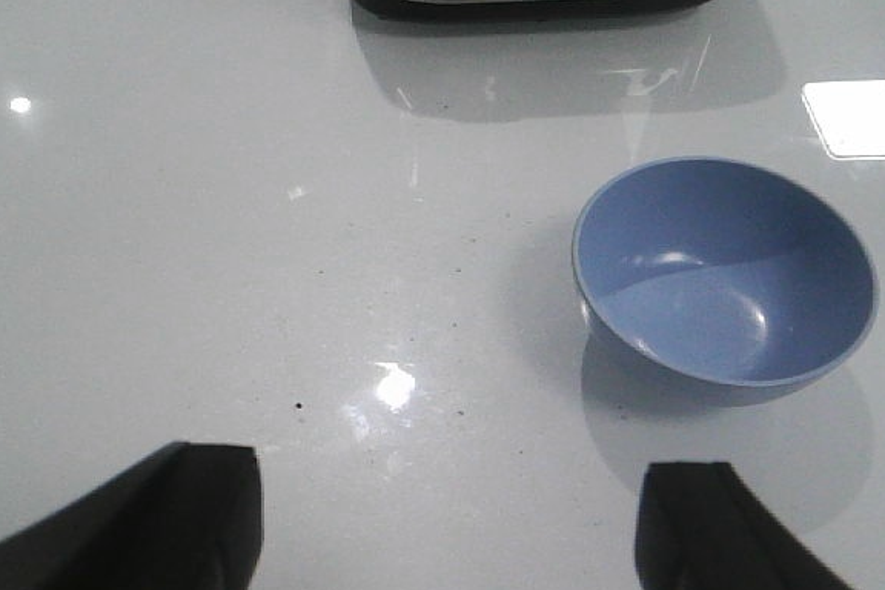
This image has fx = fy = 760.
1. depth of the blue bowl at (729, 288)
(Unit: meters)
0.396 meters
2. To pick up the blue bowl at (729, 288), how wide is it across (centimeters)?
13.0 centimeters
